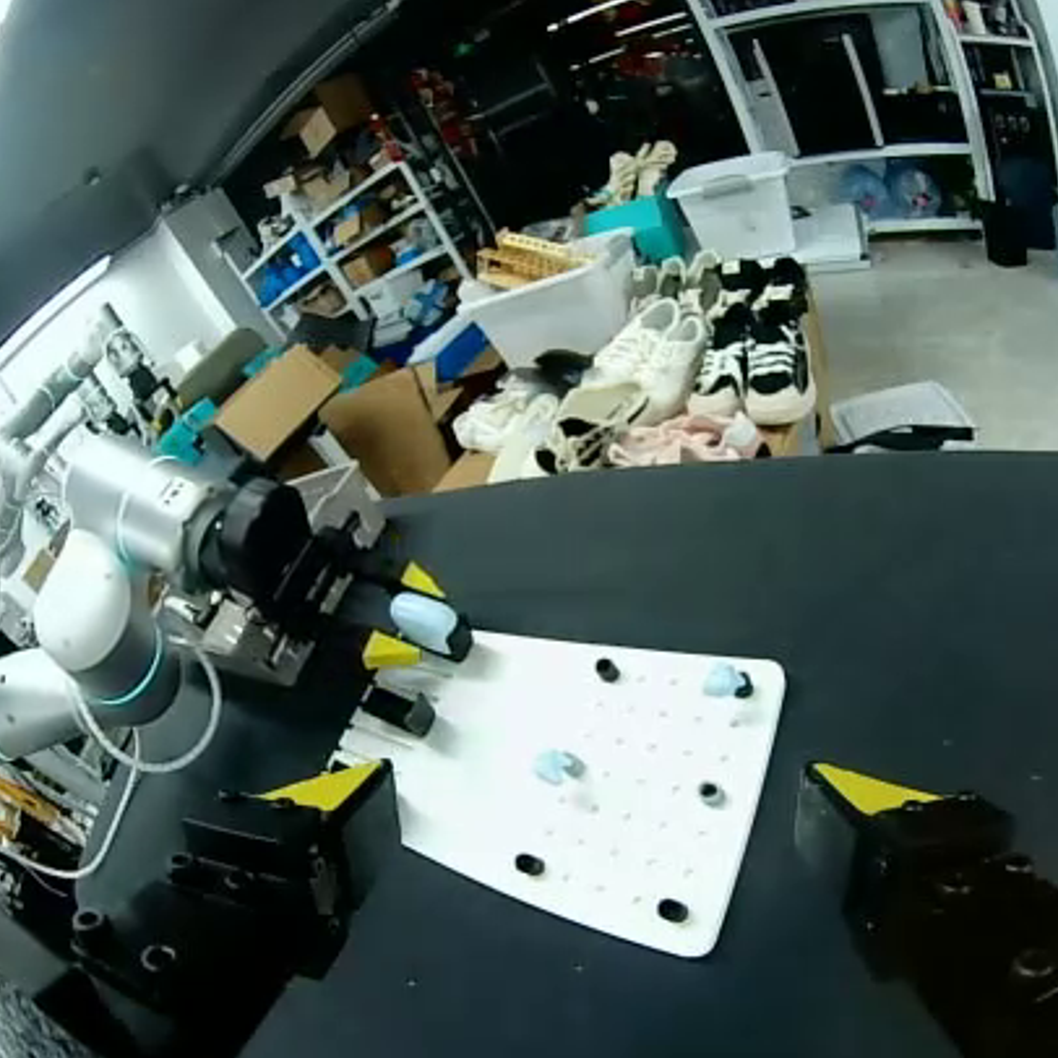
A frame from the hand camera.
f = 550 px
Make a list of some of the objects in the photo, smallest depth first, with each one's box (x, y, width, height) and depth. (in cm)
1. white pegboard: [341, 633, 443, 323]; 26.8 cm
2. black and white sneaker: [745, 318, 71, 109]; 77.8 cm
3. white shoe: [519, 383, 127, 96]; 80.9 cm
4. black and white sneaker: [688, 300, 65, 117]; 84.3 cm
5. white shoe: [636, 315, 73, 110]; 92.1 cm
6. white shoe: [584, 300, 96, 86]; 95.6 cm
7. white plastic bin: [667, 151, 128, 107]; 108.9 cm
8. white plastic bin: [459, 229, 177, 138]; 113.8 cm
9. cardboard box: [214, 344, 127, 120]; 125.1 cm
10. cardboard box: [321, 370, 130, 125]; 161.2 cm
11. black trash can: [980, 201, 47, 67]; 167.8 cm
12. cardboard box: [334, 203, 54, 45]; 290.3 cm
13. cardboard box: [341, 242, 55, 45]; 326.9 cm

